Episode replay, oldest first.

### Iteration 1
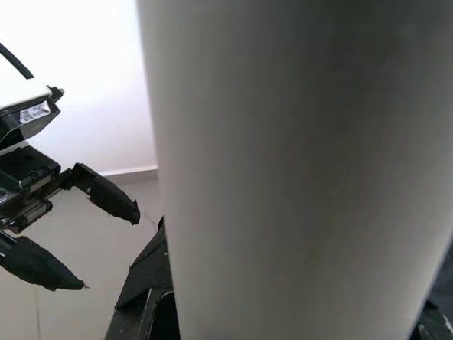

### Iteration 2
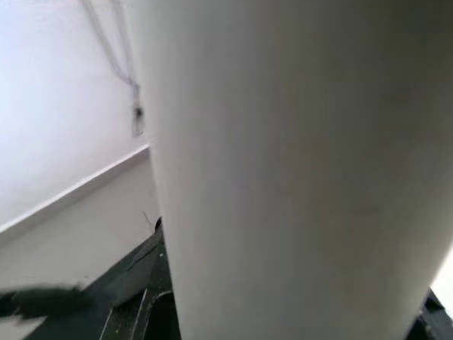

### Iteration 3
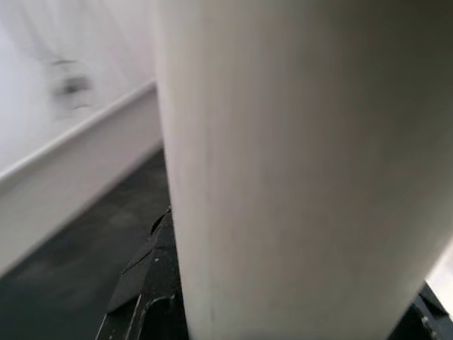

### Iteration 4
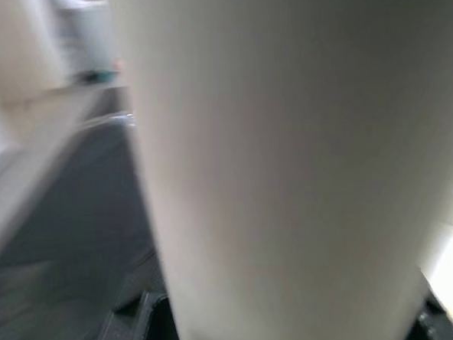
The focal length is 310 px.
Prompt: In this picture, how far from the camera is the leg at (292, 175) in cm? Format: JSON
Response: {"estimate_cm": 5}

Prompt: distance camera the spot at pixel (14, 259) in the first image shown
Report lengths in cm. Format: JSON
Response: {"estimate_cm": 20}

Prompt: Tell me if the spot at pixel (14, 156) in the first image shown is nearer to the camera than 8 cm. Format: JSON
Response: {"estimate": false}

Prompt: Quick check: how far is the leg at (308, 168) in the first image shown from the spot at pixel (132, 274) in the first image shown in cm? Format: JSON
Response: {"estimate_cm": 5}

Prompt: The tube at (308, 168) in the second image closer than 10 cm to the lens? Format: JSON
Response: {"estimate": true}

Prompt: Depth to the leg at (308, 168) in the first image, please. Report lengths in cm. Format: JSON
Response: {"estimate_cm": 4}

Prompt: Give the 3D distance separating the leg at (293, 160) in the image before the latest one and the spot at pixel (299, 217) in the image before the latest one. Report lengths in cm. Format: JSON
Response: {"estimate_cm": 1}

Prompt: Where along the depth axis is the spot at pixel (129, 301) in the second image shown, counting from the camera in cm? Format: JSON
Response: {"estimate_cm": 6}

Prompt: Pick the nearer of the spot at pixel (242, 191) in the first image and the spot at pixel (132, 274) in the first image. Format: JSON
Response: {"estimate": "spot at pixel (242, 191) in the first image"}

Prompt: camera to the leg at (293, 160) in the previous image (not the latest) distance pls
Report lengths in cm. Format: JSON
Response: {"estimate_cm": 5}

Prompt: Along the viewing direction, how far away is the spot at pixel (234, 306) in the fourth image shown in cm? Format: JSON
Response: {"estimate_cm": 6}

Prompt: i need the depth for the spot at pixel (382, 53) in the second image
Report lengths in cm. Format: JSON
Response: {"estimate_cm": 4}

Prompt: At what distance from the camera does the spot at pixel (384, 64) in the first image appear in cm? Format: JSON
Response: {"estimate_cm": 4}

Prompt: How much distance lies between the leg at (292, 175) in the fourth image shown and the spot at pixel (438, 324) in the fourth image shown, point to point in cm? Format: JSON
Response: {"estimate_cm": 5}

